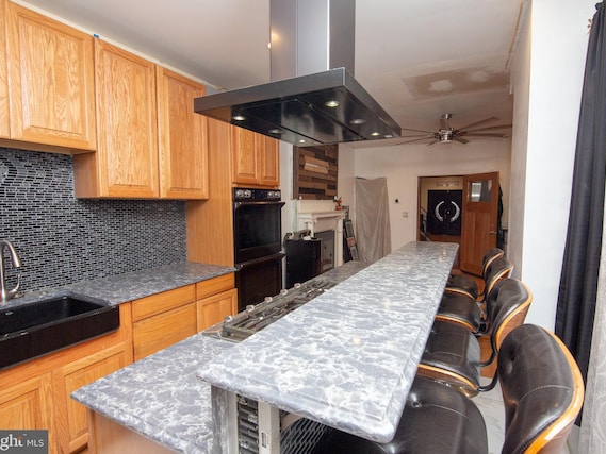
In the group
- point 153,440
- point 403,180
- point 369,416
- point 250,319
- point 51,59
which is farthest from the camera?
point 403,180

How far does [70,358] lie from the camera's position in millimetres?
1617

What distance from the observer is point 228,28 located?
2061 mm

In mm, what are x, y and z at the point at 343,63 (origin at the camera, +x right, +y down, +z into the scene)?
(184, -737, 1374)

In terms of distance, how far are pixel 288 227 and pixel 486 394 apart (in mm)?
2576

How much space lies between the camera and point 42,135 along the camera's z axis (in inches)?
67.7

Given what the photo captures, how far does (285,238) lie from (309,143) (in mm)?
1857

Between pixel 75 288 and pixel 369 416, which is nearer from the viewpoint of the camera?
pixel 369 416

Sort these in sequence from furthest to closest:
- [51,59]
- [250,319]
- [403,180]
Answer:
[403,180]
[51,59]
[250,319]

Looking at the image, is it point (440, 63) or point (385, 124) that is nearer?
point (385, 124)

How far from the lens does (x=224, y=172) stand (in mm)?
2681

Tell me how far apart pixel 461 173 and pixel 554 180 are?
4.02m

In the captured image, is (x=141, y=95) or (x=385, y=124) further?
(x=141, y=95)

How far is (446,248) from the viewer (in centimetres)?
244

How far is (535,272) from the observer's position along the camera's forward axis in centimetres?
172

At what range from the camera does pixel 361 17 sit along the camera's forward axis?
1902mm

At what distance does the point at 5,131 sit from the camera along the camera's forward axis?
1.59 meters

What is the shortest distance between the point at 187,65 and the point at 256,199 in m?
1.26

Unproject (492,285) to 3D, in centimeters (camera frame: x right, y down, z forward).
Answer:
(104, 32, 164)

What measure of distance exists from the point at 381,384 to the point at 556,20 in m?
2.10

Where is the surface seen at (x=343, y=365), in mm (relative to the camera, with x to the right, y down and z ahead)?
(80, 270, 598)

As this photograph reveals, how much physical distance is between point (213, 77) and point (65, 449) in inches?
112

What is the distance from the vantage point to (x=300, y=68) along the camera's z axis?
1285mm
